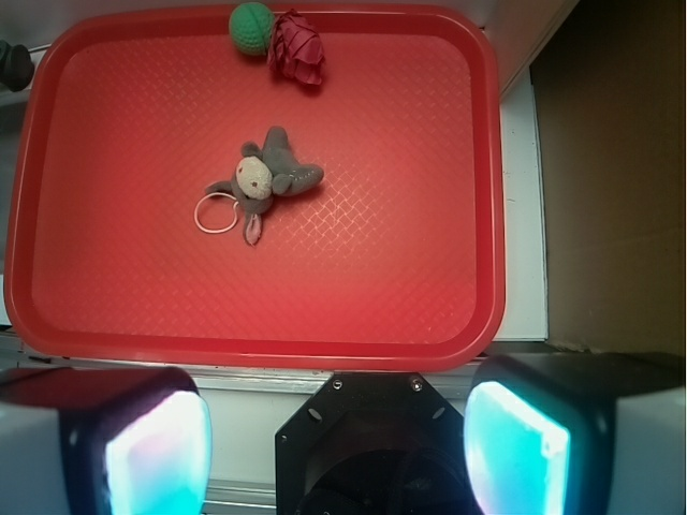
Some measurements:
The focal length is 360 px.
> Camera distance of the tray at (430, 215)? No need to be exact.
The z-distance from the camera to the tray at (430, 215) is 29 cm.
> At which pixel can you see the green ball, and how far away, in centimetres?
(251, 27), 28 cm
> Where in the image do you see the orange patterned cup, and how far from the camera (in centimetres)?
The camera can't see the orange patterned cup from here.
